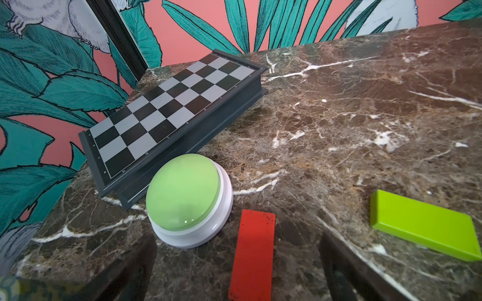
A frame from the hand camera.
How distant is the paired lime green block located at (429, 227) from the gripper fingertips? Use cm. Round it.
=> 14 centimetres
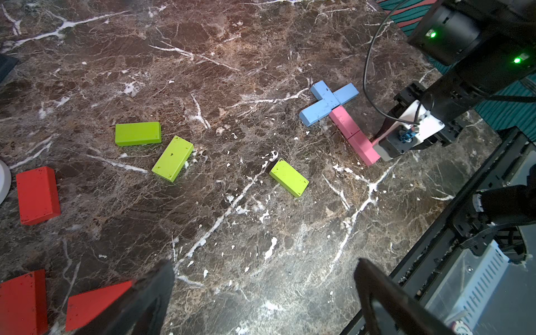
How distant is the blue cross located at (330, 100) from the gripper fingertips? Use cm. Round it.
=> 36 centimetres
